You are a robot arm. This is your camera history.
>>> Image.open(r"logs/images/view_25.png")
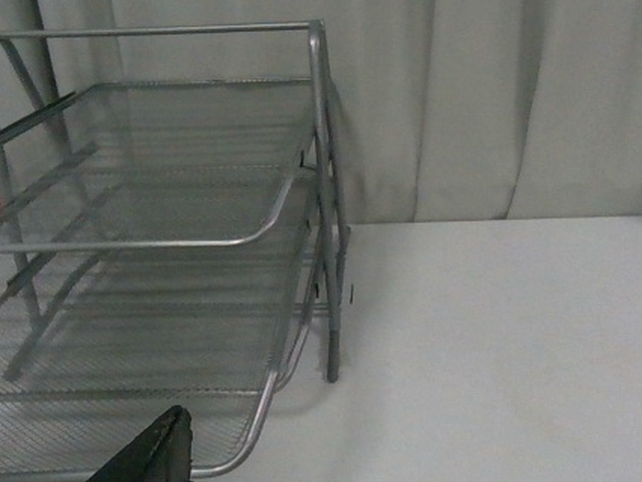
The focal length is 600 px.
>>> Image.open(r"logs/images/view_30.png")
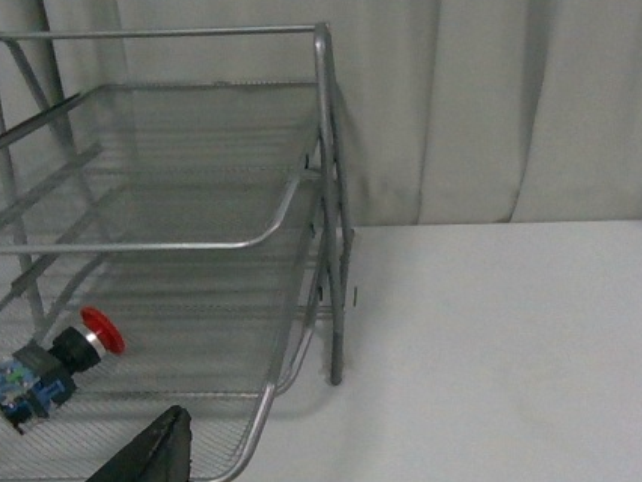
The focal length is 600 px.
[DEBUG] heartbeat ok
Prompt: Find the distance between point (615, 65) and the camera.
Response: The distance between the lens and point (615, 65) is 23.9 in.

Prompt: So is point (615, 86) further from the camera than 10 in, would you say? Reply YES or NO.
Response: YES.

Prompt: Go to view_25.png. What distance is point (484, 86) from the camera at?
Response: The camera sees point (484, 86) at a depth of 24.8 in.

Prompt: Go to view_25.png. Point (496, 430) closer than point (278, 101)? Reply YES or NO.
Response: YES.

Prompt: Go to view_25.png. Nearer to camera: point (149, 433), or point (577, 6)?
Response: Of point (149, 433) and point (577, 6), the one in front from the camera's view is point (149, 433).

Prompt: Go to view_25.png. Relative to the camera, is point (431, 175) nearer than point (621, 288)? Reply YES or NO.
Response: NO.

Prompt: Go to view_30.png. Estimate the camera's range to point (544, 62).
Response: The z-distance from the camera to point (544, 62) is 24.2 in.

